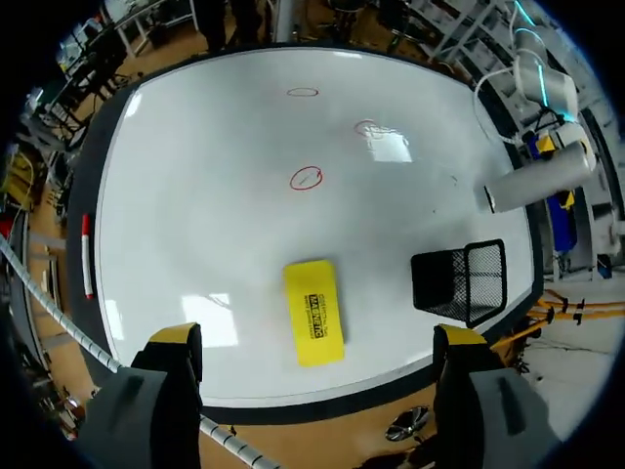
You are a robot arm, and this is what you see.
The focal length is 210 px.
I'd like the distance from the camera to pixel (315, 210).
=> Roughly 233 millimetres from the viewpoint.
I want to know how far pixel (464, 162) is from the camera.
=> Pixel (464, 162) sits about 284 millimetres away.
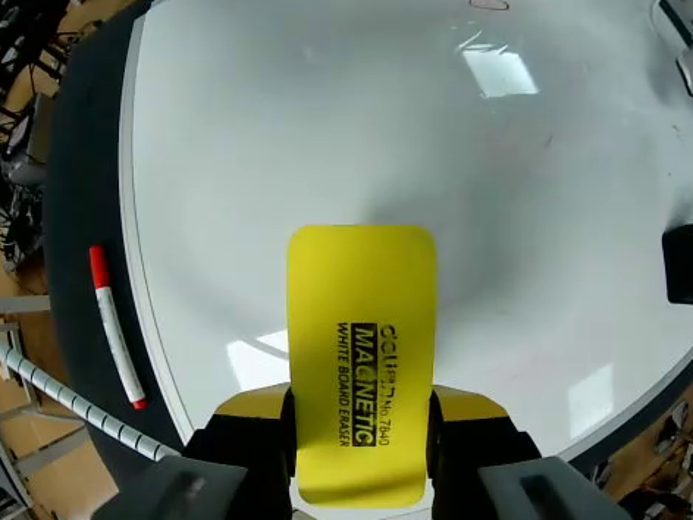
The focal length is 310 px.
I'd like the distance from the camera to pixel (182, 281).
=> Roughly 202 millimetres from the viewpoint.
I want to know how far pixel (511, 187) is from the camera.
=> Pixel (511, 187) sits about 192 millimetres away.
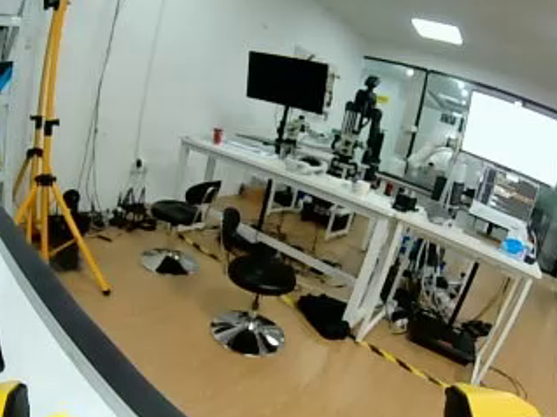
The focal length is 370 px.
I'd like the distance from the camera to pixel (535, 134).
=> Roughly 1605 millimetres from the viewpoint.
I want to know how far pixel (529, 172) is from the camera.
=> Pixel (529, 172) sits about 1656 millimetres away.
